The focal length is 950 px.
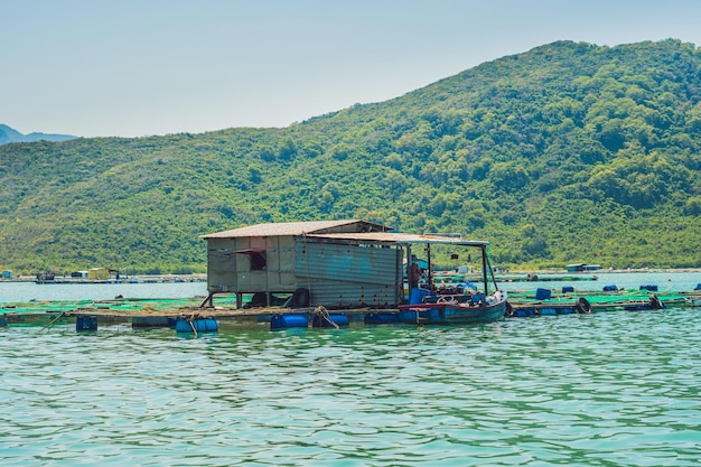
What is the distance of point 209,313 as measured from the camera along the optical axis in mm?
44875

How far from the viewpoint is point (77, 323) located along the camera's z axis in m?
45.5

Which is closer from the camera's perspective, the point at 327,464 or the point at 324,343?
the point at 327,464

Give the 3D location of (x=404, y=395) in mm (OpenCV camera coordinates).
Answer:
(1365, 4081, 23906)

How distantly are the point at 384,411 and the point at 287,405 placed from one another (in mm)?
2471

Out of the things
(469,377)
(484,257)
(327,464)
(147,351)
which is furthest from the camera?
(484,257)

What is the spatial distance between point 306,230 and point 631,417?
96.4 feet

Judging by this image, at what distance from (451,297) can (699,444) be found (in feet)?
90.3

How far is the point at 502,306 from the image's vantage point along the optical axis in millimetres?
47844

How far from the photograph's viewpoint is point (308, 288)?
1873 inches

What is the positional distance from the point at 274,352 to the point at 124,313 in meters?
14.7

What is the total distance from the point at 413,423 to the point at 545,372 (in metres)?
8.53

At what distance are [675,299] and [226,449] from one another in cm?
4772

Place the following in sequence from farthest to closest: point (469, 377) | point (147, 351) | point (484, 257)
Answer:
1. point (484, 257)
2. point (147, 351)
3. point (469, 377)

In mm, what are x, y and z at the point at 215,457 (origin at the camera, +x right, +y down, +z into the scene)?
(-2544, 4223, 17938)

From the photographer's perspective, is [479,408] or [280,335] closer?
[479,408]

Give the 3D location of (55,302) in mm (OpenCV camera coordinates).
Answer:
(-19018, 4475, 61312)

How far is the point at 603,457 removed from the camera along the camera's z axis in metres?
17.5

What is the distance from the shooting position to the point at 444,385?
25.4 m

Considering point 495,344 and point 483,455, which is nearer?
point 483,455

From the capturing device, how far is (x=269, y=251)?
48750 millimetres

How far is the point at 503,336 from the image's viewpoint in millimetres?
39375

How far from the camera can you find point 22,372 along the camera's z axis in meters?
29.7
